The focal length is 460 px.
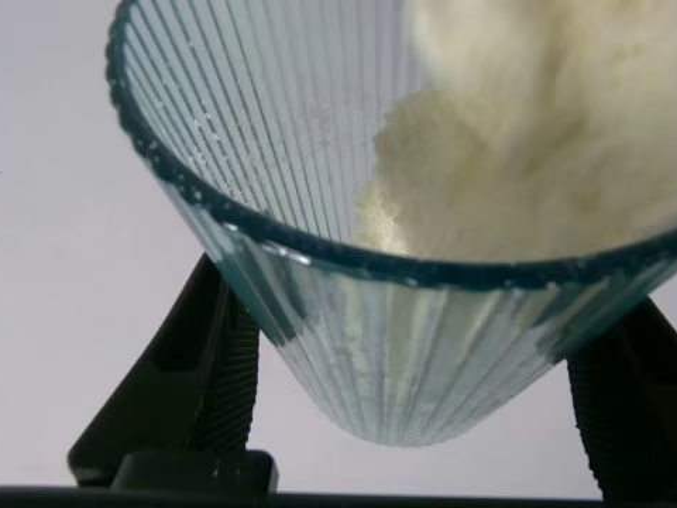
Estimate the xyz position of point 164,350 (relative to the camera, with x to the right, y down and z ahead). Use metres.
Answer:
(-0.031, 0.017, 0.083)

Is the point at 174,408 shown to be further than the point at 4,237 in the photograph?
No

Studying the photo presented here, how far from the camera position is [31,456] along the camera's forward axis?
482mm

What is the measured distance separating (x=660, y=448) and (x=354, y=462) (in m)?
0.473

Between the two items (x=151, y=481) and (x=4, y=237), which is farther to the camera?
(x=4, y=237)

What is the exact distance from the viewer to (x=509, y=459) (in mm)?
506

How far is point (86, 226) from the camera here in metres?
0.396

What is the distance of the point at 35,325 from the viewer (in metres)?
0.428

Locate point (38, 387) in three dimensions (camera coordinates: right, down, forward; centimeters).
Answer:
(-28.6, 12.8, 45.2)

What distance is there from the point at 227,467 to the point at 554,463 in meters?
0.570

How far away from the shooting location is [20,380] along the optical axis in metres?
0.449

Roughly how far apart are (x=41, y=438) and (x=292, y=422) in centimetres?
25.2

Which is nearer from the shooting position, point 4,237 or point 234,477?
point 234,477

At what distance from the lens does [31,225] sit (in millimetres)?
395

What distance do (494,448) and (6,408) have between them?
502mm

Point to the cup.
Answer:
(389, 353)

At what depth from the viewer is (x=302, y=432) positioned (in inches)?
18.83

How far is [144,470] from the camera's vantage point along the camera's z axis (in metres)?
0.062
